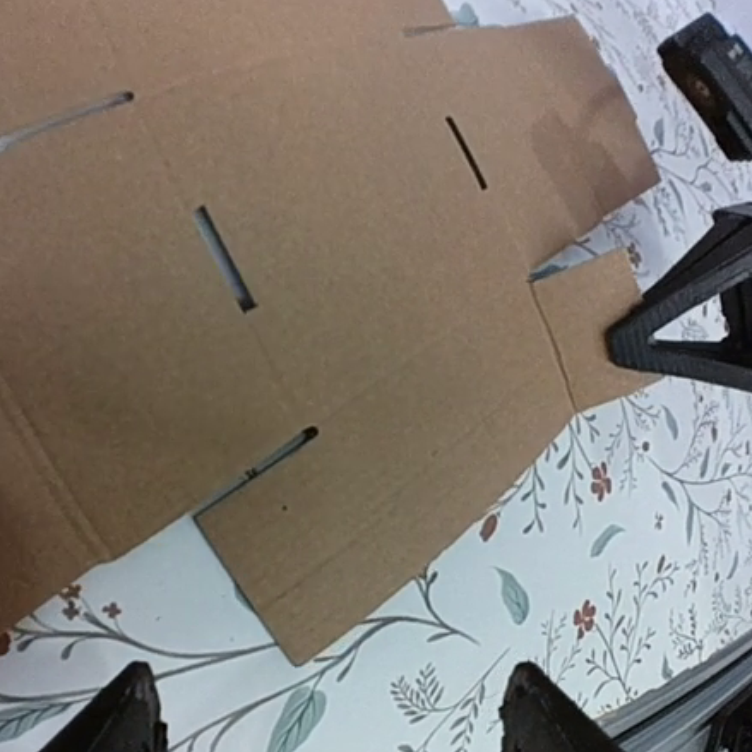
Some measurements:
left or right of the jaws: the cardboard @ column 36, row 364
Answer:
Confirmed: left.
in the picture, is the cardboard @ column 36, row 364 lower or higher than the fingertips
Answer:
In the picture, the cardboard @ column 36, row 364 appears higher than the fingertips.
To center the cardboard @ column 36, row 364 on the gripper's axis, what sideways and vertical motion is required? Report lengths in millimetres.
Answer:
Shift 67 millimetres left and 43 millimetres up.
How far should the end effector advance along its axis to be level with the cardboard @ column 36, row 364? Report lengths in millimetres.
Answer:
That'd be 51 millimetres.
